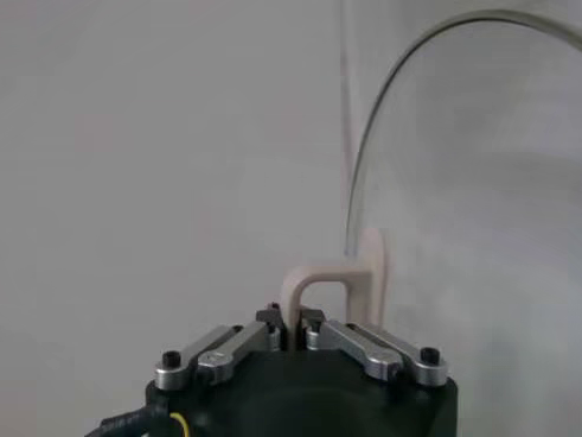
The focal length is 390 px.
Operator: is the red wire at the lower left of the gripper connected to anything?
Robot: The thin wire visible at the lower left is yellow, not red, and where it ends isn't in view.
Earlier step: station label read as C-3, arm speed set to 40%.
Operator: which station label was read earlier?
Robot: The station label was read as C-3.
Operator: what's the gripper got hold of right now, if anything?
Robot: It has a pale pinkish, curved hook- or handle-like piece between its fingers.
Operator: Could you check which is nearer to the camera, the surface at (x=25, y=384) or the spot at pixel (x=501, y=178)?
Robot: The spot at pixel (x=501, y=178).
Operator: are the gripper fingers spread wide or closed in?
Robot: closed in
